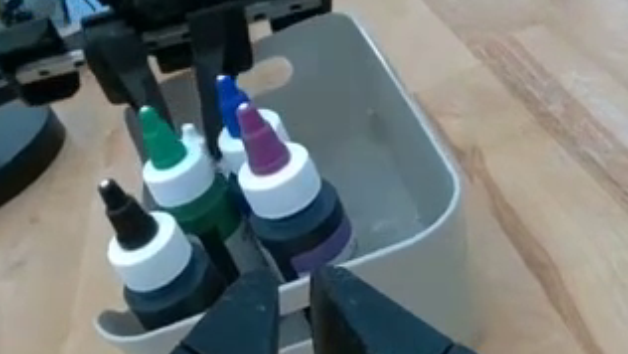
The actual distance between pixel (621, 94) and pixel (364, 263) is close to 22.1 centimeters.
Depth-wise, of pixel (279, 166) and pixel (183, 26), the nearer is pixel (279, 166).
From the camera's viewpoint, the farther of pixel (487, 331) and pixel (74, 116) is pixel (74, 116).
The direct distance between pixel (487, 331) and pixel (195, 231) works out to 12.9 centimeters.
